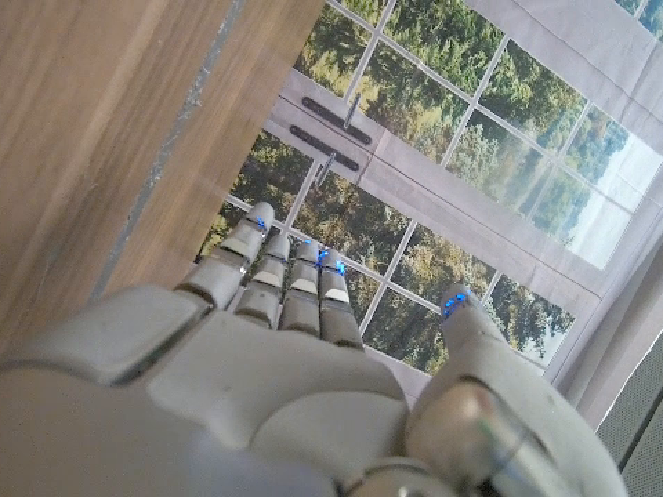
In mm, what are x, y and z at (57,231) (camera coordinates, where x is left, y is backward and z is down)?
(151, -181, -8)

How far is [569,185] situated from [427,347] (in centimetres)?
39.2

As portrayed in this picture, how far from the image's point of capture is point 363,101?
51.7cm

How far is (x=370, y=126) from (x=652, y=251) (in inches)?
24.53

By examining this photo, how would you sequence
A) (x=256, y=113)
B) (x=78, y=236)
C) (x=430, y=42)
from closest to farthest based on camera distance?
(x=78, y=236) < (x=256, y=113) < (x=430, y=42)

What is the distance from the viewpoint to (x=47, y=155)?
0.150 metres

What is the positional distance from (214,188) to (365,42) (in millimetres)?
328

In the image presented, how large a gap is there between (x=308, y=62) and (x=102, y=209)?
1.317 ft

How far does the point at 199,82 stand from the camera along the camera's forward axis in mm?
248

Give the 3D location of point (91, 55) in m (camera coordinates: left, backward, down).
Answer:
(0.106, -0.147, -0.079)

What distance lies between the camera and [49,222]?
0.564ft

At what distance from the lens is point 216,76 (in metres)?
0.270

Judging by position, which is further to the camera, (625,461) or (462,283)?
(625,461)

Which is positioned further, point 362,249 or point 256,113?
point 362,249

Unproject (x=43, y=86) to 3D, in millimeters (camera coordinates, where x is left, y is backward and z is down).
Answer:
(115, -133, -60)

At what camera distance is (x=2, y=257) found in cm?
15.4

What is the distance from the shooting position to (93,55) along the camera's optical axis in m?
0.148

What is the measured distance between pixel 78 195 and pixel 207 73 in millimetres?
131

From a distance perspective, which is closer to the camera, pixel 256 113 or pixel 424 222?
pixel 256 113

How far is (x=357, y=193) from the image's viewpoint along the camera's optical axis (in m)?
0.533

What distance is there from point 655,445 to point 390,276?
4.040ft

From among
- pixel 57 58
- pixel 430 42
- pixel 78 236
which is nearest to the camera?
pixel 57 58

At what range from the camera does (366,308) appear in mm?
559
